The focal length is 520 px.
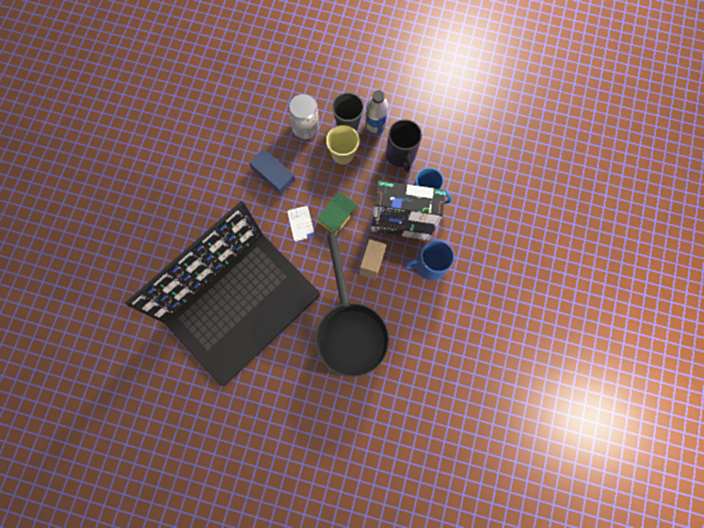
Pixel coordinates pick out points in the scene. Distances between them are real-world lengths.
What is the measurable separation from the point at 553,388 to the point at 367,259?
553mm

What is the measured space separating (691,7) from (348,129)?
1107 millimetres

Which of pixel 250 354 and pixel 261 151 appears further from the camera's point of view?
pixel 261 151

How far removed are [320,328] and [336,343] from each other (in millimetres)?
74

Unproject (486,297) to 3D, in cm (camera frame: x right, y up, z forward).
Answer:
(34.2, -8.5, 131.4)

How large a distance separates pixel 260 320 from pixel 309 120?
52.1 centimetres

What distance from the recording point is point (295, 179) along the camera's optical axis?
1.38 metres

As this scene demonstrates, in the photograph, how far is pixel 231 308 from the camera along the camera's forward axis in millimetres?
1287

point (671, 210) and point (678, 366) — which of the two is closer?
point (678, 366)

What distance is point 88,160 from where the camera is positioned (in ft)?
4.55

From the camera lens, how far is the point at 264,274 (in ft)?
4.29

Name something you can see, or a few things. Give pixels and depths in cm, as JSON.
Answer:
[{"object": "block", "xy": [272, 171], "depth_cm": 134.5}, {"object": "bottle", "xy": [376, 113], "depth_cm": 130.8}, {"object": "mug", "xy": [435, 260], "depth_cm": 133.1}, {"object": "cup", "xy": [348, 110], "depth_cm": 139.6}]

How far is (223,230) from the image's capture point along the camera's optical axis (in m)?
1.16

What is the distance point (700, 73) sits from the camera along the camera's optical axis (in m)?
1.48

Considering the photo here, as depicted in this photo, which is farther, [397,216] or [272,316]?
[272,316]

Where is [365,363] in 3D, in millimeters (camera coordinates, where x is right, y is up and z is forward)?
(34, -244, 1267)

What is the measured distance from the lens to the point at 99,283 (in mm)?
1309

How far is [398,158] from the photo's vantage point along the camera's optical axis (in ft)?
4.42
